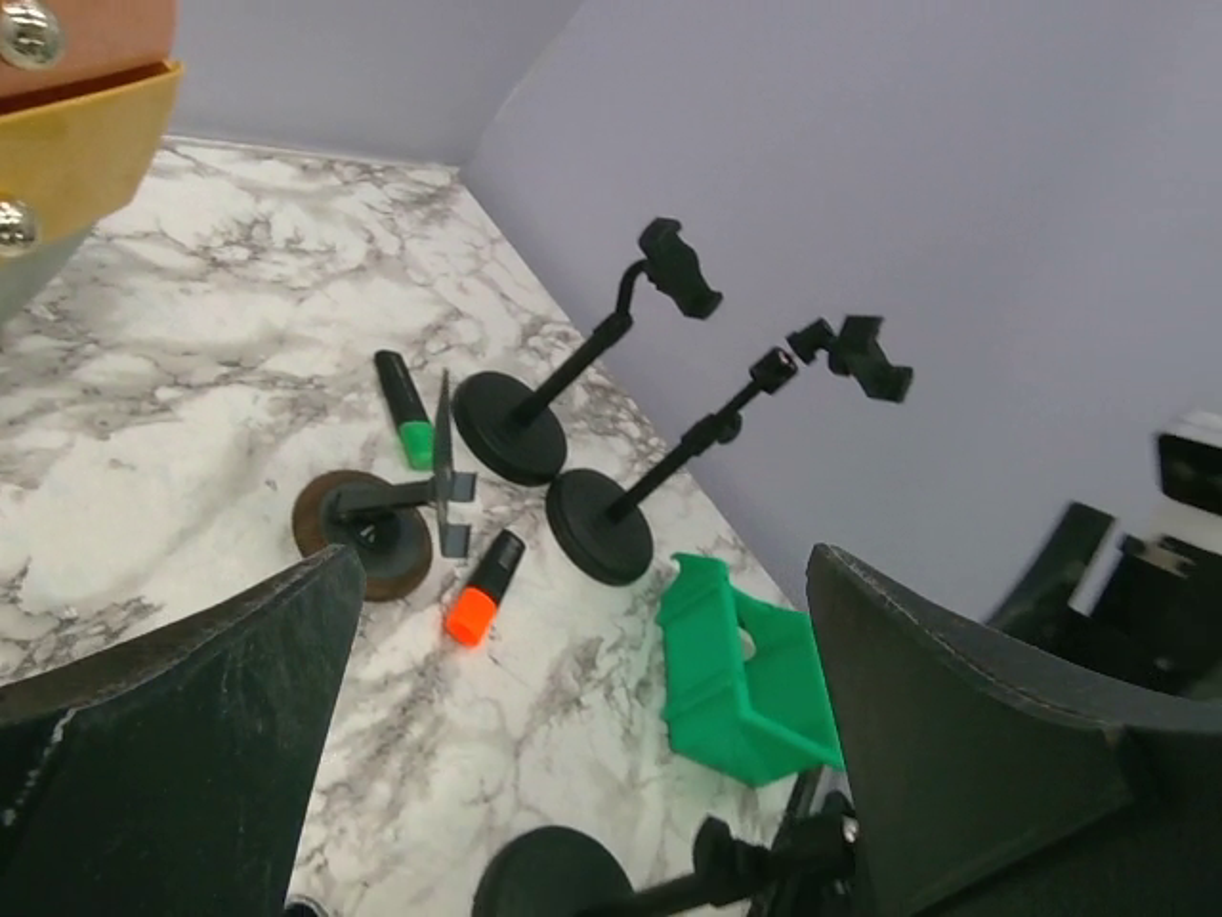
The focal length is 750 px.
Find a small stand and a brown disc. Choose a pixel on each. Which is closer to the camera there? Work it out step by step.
Small stand: at (506, 421), depth ≈ 62.4 cm
Brown disc: at (316, 530), depth ≈ 44.7 cm
Compare the depths: 44.7 < 62.4
Closer: brown disc
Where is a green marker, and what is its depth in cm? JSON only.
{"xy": [409, 415], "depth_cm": 55.0}
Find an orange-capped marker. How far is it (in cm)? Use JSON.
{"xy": [468, 619], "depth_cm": 47.7}
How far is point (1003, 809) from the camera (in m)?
0.075
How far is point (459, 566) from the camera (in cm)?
51.8
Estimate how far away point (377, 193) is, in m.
0.721
